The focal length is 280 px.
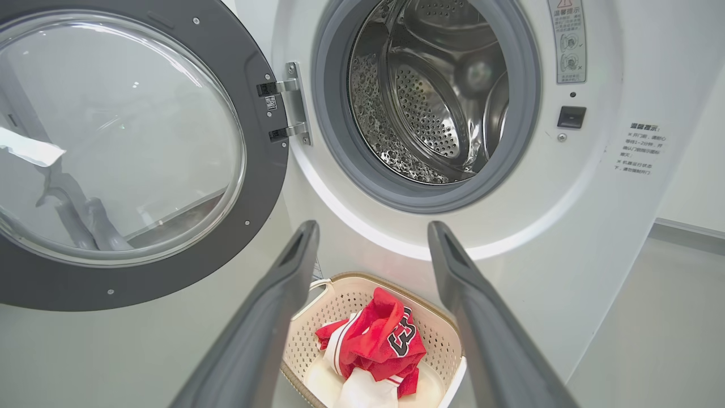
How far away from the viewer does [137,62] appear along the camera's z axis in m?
0.27

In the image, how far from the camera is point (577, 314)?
31.7cm

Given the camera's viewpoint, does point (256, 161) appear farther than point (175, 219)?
Yes

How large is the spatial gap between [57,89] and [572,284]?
548 mm

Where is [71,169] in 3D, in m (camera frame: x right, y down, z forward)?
(-0.271, -0.031, 0.252)

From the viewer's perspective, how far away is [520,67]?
0.25m

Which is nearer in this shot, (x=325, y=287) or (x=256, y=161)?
(x=256, y=161)

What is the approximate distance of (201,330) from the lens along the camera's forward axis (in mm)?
598

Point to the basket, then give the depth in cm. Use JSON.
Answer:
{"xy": [362, 283], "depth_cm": 50.8}

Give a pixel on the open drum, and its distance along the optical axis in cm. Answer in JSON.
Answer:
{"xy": [430, 101], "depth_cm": 66.4}

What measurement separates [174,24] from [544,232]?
459 mm

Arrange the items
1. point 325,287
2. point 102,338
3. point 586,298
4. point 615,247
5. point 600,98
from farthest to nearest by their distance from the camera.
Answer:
point 102,338
point 325,287
point 586,298
point 615,247
point 600,98

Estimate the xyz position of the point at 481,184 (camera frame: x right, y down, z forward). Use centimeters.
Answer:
(14.3, -2.1, 32.8)

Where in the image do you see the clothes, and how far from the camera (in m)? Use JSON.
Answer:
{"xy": [374, 340], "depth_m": 0.378}

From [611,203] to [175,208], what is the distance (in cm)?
46.3

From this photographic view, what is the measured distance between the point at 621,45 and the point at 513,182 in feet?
0.49

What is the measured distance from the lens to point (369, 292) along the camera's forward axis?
1.674 feet

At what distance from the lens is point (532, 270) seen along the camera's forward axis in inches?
12.79

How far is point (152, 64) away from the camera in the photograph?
0.897ft

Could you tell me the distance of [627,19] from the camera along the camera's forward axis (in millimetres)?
188
